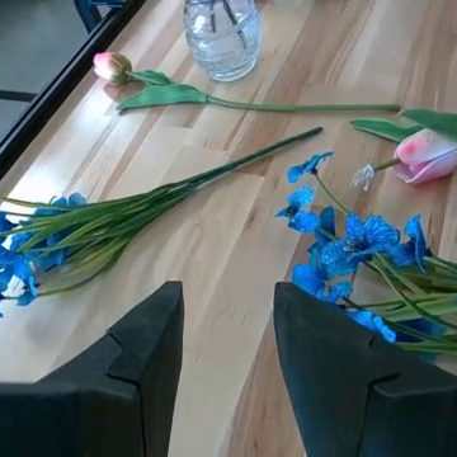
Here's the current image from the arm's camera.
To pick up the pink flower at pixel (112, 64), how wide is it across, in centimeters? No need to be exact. ~4 cm
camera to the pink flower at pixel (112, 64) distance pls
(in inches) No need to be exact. ~18 in
